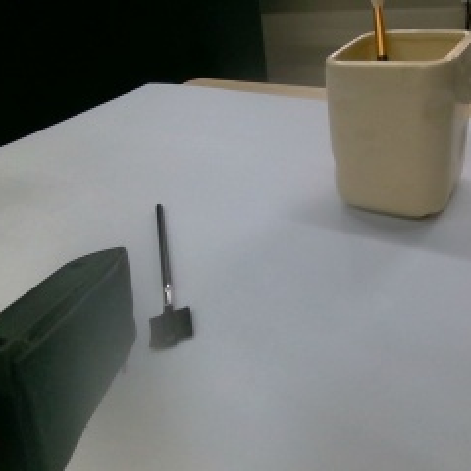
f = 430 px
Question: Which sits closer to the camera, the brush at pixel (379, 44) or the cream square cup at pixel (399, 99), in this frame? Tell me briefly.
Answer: The cream square cup sits closer.

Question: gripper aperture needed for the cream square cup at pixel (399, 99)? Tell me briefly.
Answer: Just about 8.8 centimetres.

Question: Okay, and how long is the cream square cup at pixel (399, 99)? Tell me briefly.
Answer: Estimated 13.4 centimetres.

